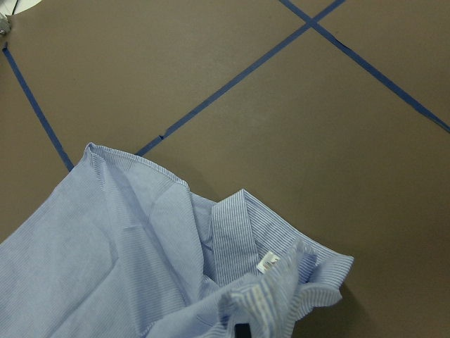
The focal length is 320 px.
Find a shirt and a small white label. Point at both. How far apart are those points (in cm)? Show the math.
Shirt: pixel (125, 255), depth ≈ 39.1 cm
Small white label: pixel (271, 257), depth ≈ 35.9 cm
Difference across the image ≈ 17.1 cm
Depth difference = 39.1 − 35.9 = 3.2 cm
Straight-line distance = √(difference across the image² + depth difference²) = √(17.1² + 3.2²) = 17.4 cm
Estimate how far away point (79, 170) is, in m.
0.443
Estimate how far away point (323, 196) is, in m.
0.373
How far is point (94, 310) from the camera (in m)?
0.377
